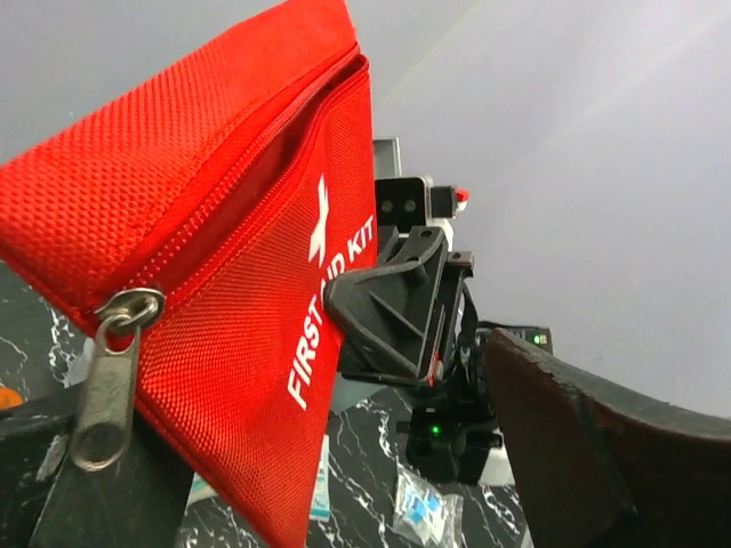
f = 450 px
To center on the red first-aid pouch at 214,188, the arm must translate left.
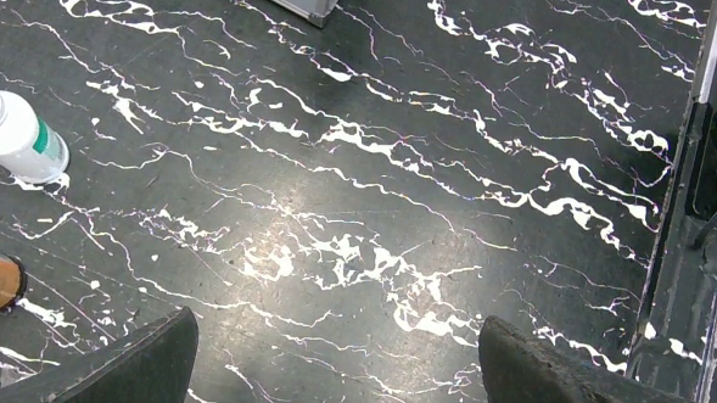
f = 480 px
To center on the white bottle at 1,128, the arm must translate left.
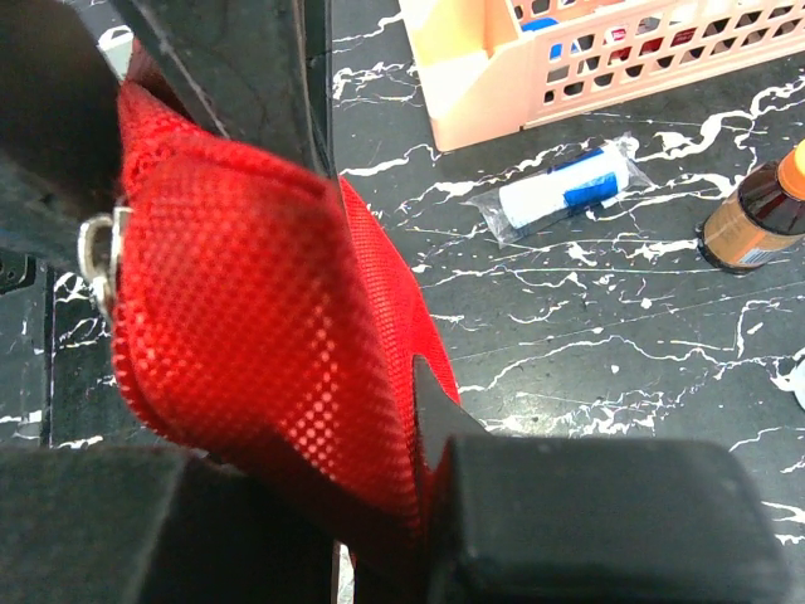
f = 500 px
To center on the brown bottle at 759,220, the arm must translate right.
